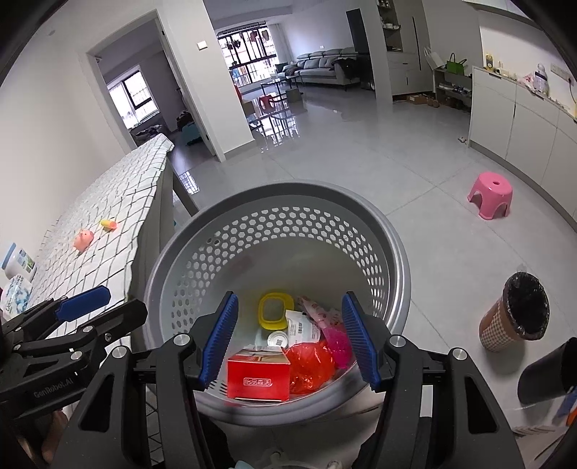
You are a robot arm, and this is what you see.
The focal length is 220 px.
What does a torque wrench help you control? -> How tightly a bolt is turned
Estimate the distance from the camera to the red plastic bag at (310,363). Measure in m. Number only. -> 0.283
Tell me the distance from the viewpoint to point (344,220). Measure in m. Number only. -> 0.249
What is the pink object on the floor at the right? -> A small pink stool
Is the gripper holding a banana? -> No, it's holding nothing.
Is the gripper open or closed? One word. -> Open
